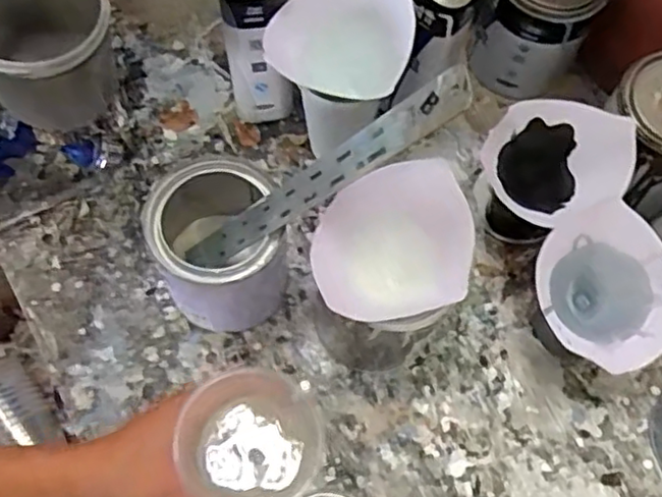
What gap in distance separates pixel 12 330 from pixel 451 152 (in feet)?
1.739

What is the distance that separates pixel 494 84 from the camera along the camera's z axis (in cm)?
71.7

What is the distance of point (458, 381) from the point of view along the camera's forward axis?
602 mm

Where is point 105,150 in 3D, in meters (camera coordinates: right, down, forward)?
(-0.206, -0.089, 0.614)

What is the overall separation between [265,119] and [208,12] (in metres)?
0.151

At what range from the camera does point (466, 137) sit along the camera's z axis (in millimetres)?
706

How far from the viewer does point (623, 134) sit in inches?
22.10

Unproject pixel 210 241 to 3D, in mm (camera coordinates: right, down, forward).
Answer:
(-100, -5, 560)

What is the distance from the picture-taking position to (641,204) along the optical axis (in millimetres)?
618

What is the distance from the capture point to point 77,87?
45.7 centimetres

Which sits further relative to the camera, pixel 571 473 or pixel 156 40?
pixel 156 40

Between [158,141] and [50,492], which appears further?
[158,141]

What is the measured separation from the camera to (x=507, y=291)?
0.638 metres

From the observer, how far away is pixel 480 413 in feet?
1.943

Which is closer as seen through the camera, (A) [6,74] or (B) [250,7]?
(A) [6,74]

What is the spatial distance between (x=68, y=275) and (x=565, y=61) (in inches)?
20.64

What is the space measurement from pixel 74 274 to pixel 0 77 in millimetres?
235

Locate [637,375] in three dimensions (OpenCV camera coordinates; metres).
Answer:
(0.278, 0.115, 0.618)

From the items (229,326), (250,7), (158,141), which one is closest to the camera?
(250,7)

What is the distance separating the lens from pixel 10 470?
40.5 centimetres

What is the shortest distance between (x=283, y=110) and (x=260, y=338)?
23.3 centimetres

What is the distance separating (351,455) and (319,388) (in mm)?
62

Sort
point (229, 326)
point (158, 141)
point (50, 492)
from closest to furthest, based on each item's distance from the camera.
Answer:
1. point (50, 492)
2. point (229, 326)
3. point (158, 141)
